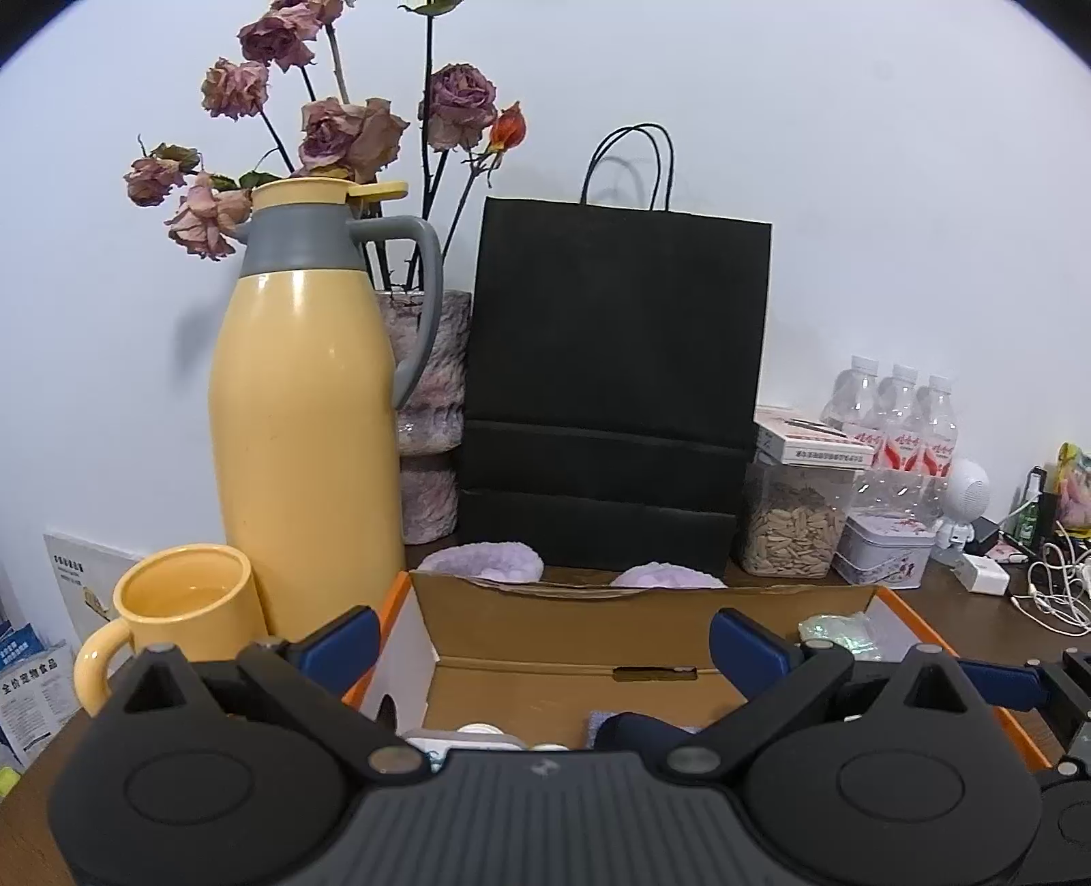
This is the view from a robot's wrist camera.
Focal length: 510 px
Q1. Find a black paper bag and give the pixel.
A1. (614,382)

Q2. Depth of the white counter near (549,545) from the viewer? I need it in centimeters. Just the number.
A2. no white counter in view

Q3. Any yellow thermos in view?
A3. yes

